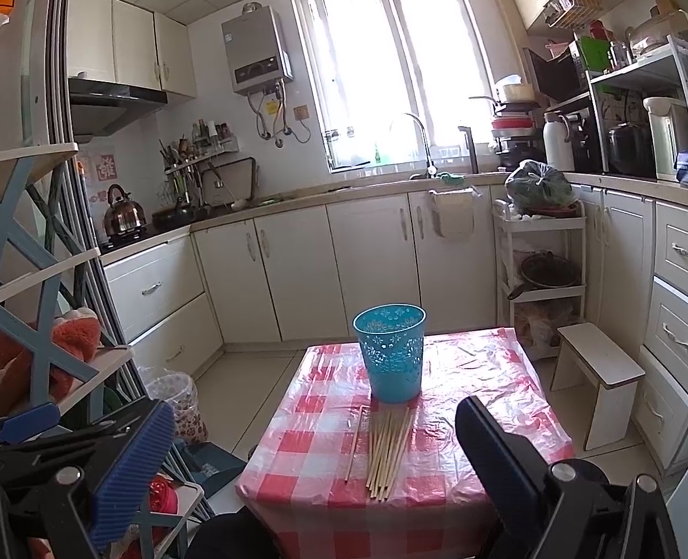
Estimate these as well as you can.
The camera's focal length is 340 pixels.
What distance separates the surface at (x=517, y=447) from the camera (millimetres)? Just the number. 85
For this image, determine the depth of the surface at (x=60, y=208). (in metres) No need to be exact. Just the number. 0.50
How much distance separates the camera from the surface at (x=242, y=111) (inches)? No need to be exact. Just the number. 77
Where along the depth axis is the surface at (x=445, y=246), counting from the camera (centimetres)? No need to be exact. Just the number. 150
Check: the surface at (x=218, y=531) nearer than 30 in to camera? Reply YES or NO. YES
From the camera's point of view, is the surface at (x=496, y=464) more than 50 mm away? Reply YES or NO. YES
